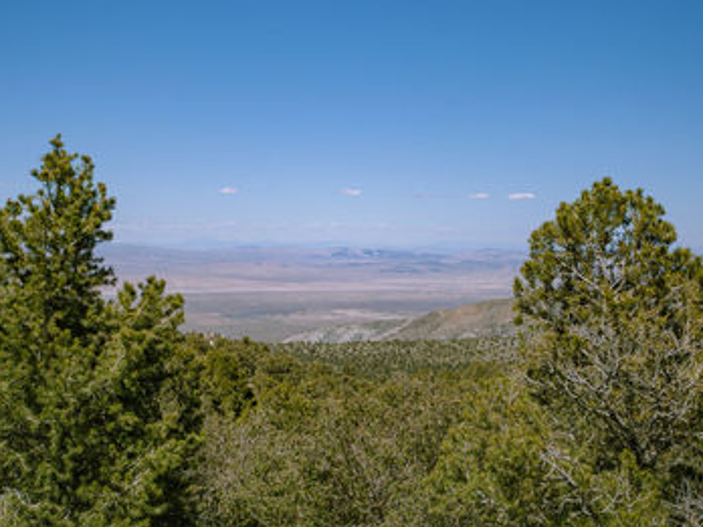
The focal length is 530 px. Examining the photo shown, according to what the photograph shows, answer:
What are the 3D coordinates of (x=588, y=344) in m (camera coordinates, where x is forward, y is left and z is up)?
(12.08, -5.32, -1.83)

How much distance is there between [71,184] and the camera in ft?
37.8

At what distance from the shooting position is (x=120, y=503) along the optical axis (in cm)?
1012

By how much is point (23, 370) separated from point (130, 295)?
2.49m

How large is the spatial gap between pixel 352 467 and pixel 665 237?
1066cm

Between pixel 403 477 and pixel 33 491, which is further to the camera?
pixel 403 477

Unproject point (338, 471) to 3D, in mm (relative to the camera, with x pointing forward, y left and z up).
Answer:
(15690, 401, -6182)

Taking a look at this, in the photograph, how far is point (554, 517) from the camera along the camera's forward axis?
409 inches

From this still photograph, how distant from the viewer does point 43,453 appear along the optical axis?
1027cm

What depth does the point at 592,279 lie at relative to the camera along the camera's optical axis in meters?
13.8

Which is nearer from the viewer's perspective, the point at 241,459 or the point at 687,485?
the point at 687,485

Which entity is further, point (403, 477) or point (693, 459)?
point (403, 477)

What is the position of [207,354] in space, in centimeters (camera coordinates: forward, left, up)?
(5391, 1477, -933)

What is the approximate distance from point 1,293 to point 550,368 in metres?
12.4

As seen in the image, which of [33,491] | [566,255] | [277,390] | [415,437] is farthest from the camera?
[277,390]

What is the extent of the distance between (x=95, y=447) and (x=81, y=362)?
5.87 ft

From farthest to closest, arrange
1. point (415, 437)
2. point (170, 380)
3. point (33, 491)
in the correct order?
point (415, 437) → point (170, 380) → point (33, 491)

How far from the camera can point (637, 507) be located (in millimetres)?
8807

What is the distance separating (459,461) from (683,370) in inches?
191

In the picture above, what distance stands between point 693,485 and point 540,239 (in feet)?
22.0

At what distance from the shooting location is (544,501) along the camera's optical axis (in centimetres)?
1014

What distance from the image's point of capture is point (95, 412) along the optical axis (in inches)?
413

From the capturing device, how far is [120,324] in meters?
11.2
